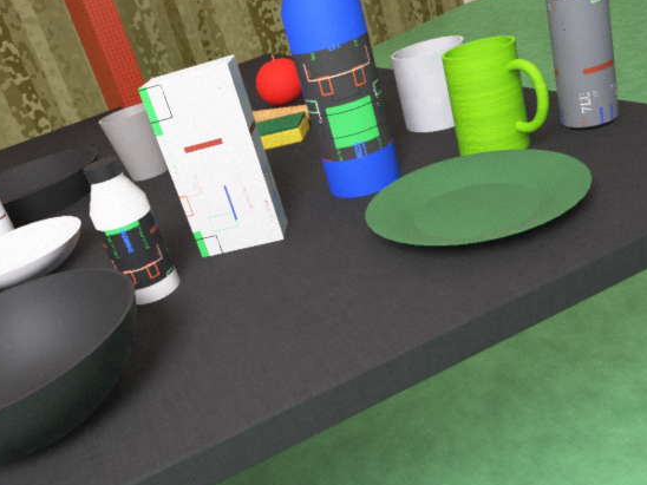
Q1. Checking: how far is the mug at (491, 94) from my camera right now? Measure in cm. Answer in a sentence.
A1. The mug at (491, 94) sits about 63.3 centimeters away.

Q2. Estimate the distance from the camera to the plate at (478, 197). Measure in cm. Tell me briefly.
A2. Estimated at 58.3 centimeters.

Q3. At what distance from the camera does pixel (151, 282) appear? Measure in cm. Answer in a sentence.
A3. I'd say 57.2 centimeters.

